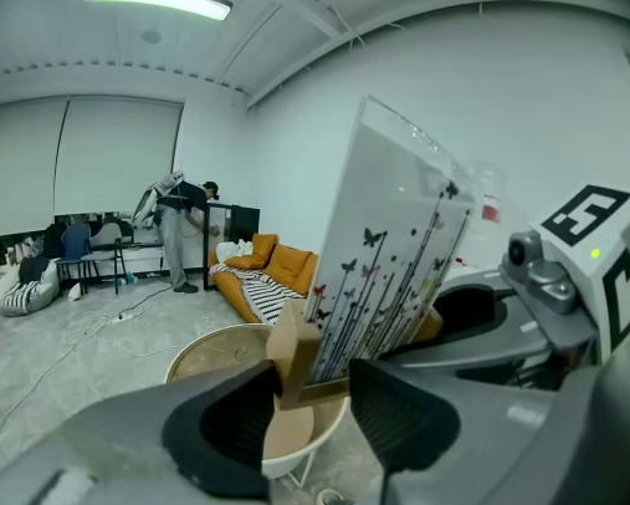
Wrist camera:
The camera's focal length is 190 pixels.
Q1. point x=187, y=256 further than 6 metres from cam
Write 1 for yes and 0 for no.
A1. 0

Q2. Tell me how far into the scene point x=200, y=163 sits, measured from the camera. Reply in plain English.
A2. The distance between the lens and point x=200, y=163 is 2.23 metres.

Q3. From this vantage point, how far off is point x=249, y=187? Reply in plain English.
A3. The scene depth at point x=249, y=187 is 2.54 metres.

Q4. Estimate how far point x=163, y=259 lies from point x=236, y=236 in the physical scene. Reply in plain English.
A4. The distance of point x=236, y=236 from point x=163, y=259 is about 1.18 metres.

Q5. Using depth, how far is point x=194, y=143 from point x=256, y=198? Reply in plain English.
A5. Measured in 3D, the distance from point x=194, y=143 to point x=256, y=198 is 1.20 metres.

